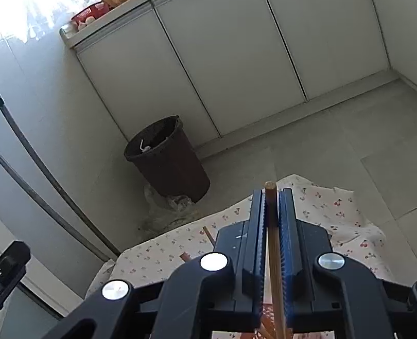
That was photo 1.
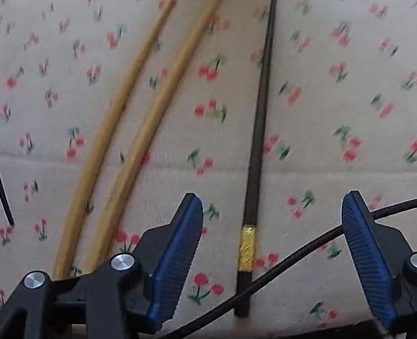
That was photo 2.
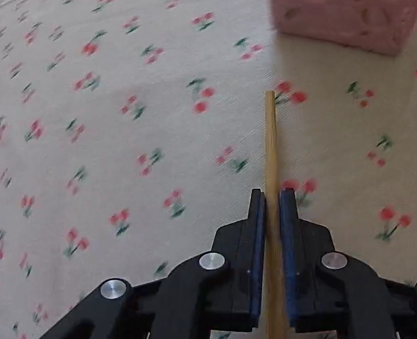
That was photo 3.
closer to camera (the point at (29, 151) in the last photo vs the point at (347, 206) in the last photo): point at (347, 206) in the last photo
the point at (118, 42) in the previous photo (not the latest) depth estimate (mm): 197
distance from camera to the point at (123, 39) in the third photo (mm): 176
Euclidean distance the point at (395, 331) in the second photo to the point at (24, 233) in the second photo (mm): 182
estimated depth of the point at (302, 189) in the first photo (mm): 635
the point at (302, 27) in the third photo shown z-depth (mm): 136
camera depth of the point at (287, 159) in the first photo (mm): 1180
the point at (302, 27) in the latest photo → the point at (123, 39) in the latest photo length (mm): 105
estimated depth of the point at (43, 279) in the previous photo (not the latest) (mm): 77
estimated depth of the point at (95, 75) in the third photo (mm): 175
